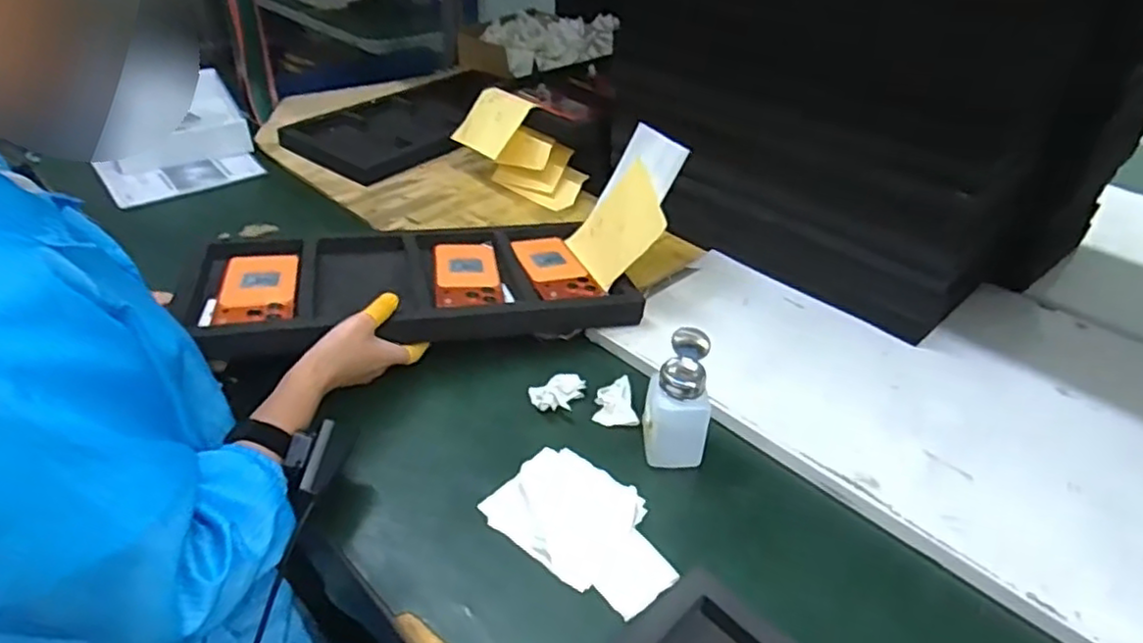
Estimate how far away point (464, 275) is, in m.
0.774
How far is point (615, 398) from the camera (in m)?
0.668
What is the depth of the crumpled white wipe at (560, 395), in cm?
69.0
